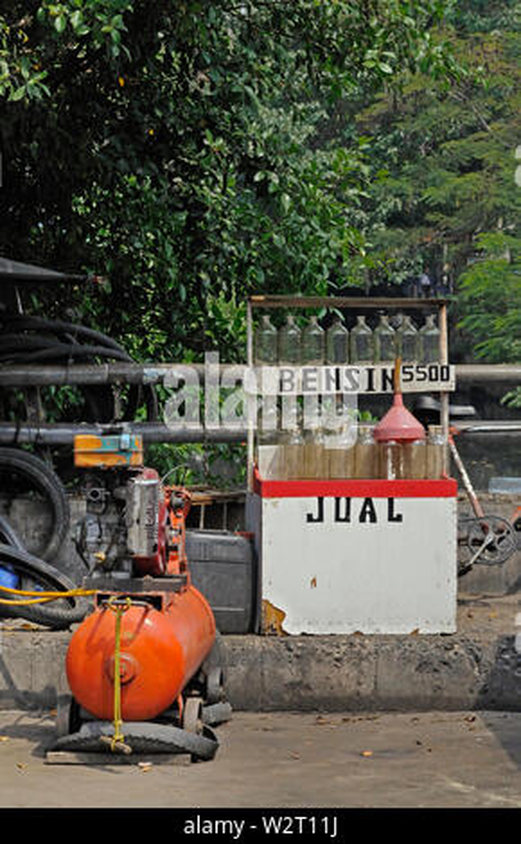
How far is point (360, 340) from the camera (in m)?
9.234
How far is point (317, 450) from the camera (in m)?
8.844
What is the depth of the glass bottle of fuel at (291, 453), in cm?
886.7
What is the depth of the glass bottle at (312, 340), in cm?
923.4
